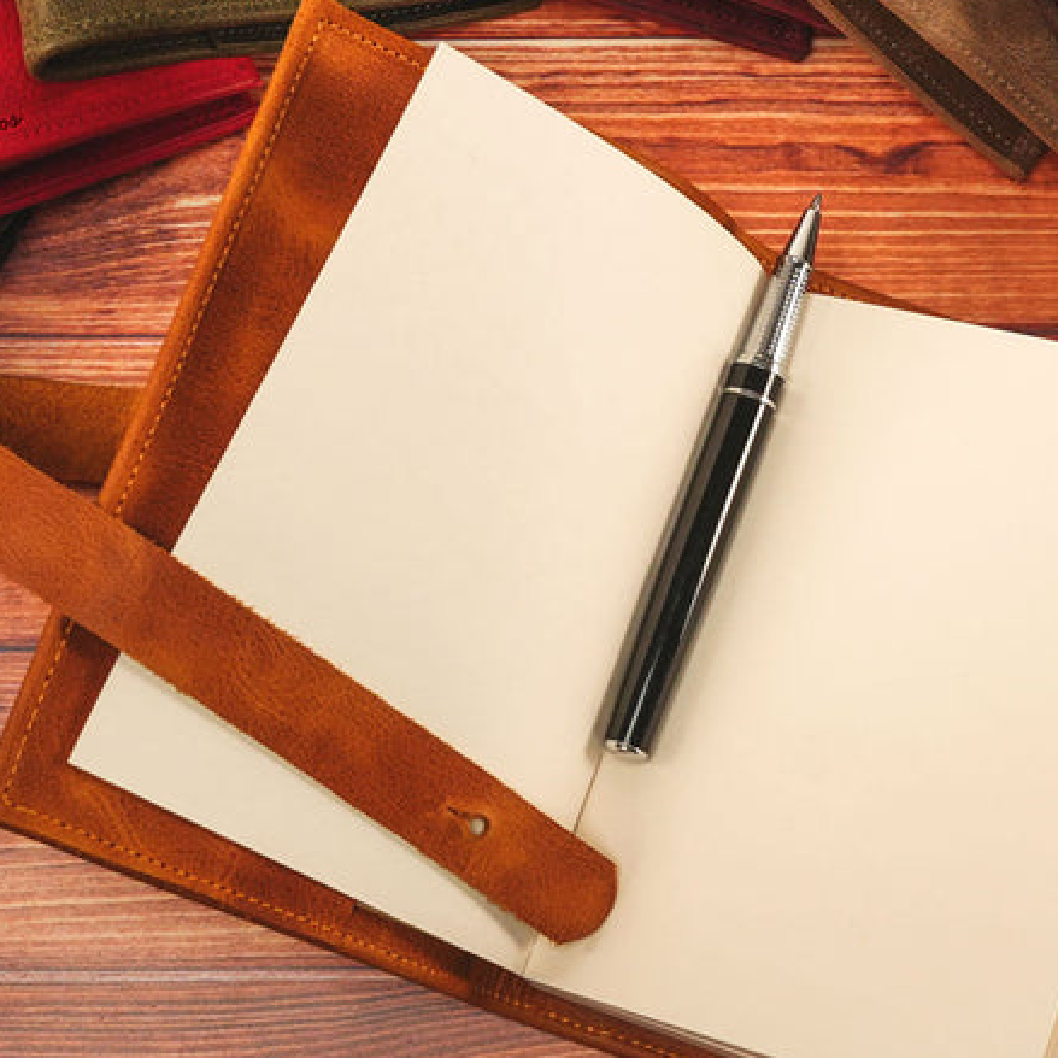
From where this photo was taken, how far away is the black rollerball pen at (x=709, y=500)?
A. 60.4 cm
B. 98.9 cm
A. 60.4 cm
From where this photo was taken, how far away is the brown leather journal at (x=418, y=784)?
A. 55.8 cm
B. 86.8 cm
A. 55.8 cm
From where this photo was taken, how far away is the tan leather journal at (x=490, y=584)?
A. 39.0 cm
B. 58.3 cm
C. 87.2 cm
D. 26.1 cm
B. 58.3 cm
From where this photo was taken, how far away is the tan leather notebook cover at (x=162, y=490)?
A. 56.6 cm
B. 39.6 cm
A. 56.6 cm
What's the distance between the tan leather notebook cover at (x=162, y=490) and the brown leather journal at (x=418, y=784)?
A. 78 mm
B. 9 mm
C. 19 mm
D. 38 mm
A. 78 mm
